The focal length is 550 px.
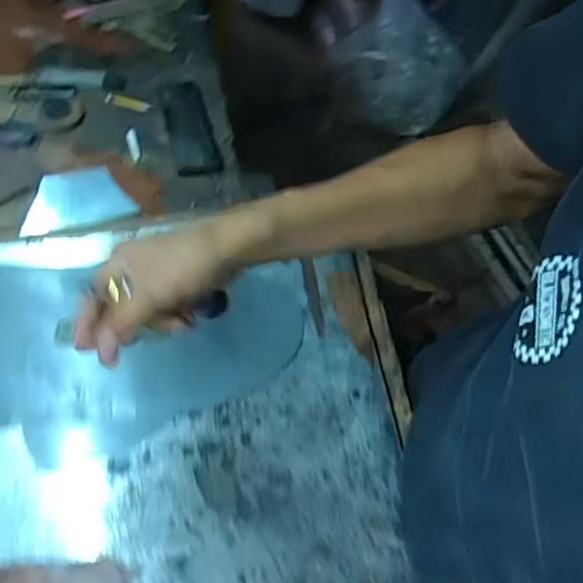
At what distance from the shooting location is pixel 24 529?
0.43m

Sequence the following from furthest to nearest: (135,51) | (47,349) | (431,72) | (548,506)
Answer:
(431,72) → (135,51) → (47,349) → (548,506)

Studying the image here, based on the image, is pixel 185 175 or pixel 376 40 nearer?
pixel 185 175

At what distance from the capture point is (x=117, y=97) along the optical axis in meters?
0.67

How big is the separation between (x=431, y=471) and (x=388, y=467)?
8.9 cm

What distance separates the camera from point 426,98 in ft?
5.54

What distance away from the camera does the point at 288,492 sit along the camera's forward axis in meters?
0.48

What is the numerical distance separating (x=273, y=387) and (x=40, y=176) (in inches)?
14.53

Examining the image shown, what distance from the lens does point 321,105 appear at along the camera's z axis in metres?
1.81

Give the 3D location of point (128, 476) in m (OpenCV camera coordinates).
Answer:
(-0.142, 0.159, 0.465)

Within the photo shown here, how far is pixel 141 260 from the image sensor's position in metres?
0.39

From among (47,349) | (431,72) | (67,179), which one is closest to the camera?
(47,349)

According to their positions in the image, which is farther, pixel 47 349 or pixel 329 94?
pixel 329 94

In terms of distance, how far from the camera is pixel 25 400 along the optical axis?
48.3 cm

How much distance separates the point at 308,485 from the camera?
18.94 inches

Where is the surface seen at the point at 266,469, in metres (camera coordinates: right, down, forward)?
(-0.024, 0.155, 0.483)

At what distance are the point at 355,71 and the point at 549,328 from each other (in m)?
1.59

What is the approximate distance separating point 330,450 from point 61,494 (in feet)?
0.77

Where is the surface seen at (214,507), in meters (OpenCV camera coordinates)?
(-0.067, 0.182, 0.465)

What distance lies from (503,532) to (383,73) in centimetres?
149.6

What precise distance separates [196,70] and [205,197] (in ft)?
0.67

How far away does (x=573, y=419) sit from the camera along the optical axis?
26.7 cm
